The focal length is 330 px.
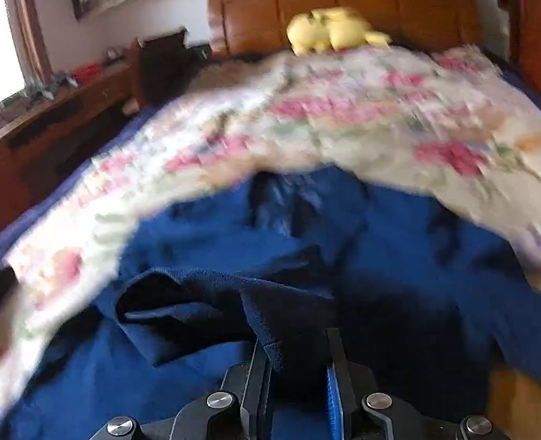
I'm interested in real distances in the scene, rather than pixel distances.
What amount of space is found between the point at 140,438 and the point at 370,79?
3.818 feet

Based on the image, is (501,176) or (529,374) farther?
(501,176)

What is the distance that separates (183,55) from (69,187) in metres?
1.034

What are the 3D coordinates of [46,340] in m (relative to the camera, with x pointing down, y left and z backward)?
(0.137, 0.283, -0.327)

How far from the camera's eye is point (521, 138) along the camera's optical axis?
45.1 centimetres

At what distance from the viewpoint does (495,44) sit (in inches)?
50.92

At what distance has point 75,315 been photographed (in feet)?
1.161

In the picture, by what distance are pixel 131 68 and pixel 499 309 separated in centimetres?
139.7

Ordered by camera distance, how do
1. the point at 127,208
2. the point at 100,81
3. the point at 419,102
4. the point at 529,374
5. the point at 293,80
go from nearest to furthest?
the point at 529,374 → the point at 127,208 → the point at 419,102 → the point at 293,80 → the point at 100,81

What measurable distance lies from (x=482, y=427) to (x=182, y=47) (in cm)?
175.6

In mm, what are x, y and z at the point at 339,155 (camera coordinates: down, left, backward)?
(-110, -115, -551)

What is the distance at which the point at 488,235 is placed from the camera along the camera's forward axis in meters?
0.289

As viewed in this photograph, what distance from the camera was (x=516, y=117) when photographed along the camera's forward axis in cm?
49.5

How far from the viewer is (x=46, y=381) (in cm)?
26.7

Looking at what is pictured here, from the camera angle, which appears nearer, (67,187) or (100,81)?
(67,187)

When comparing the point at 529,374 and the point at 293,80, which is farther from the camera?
the point at 293,80

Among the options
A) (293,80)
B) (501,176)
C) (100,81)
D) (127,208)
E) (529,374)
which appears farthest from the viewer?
(100,81)

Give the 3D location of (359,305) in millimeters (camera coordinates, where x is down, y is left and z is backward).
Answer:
(73, -76, -275)

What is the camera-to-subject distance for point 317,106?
852mm

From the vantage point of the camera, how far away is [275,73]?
1281 millimetres

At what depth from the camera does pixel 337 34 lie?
130.4 centimetres

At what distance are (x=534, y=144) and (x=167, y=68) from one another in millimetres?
1446

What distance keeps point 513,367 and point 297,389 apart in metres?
0.215
